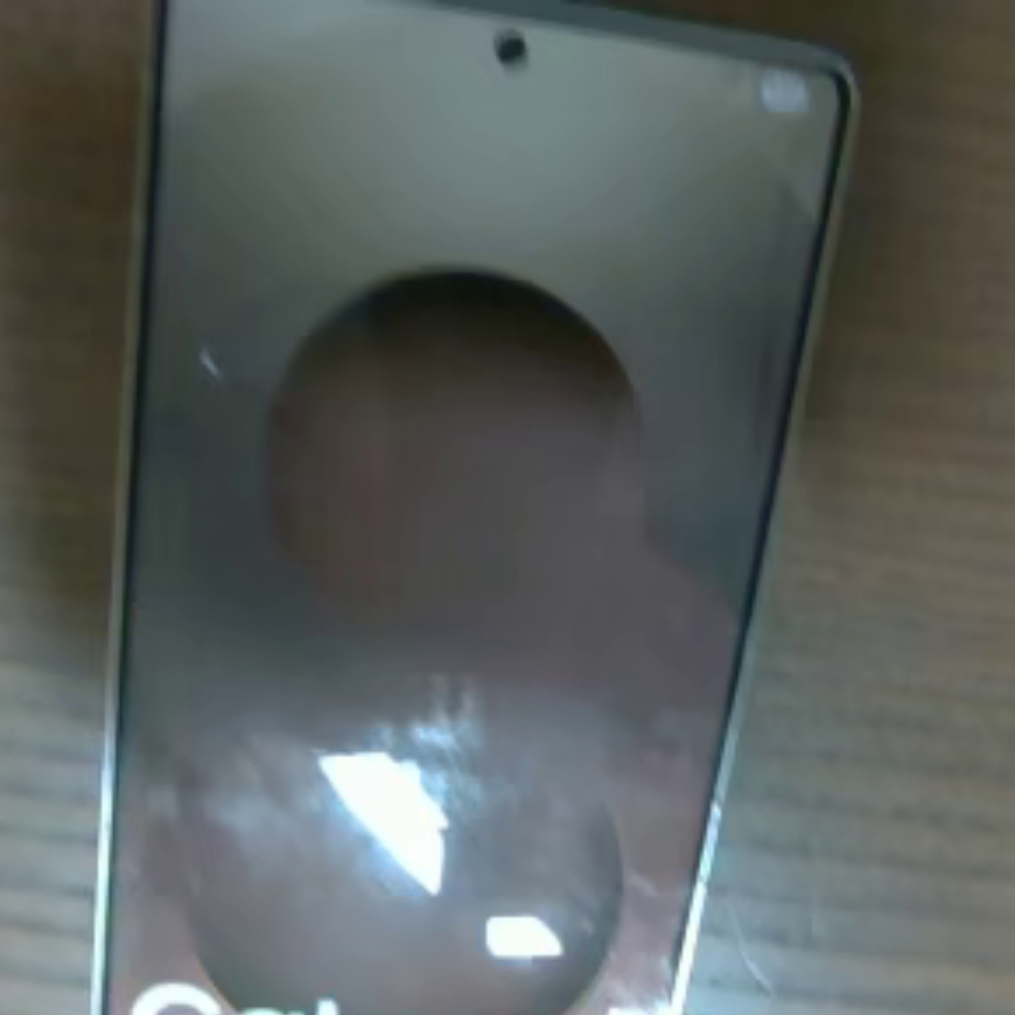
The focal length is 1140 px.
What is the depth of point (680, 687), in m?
0.144
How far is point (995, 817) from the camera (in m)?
0.162
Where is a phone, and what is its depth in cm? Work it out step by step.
Position in the image: (481, 267)
Endpoints: (115, 601), (747, 647)
Span in pixels = √((747 − 115)² + (647 − 601)²) = 634 px
Physical span ≈ 7.7 cm
Depth = focal length × physical span ÷ span in pixels = 1140 × 7.7 ÷ 634 = 13.8 cm
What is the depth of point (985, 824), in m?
0.162
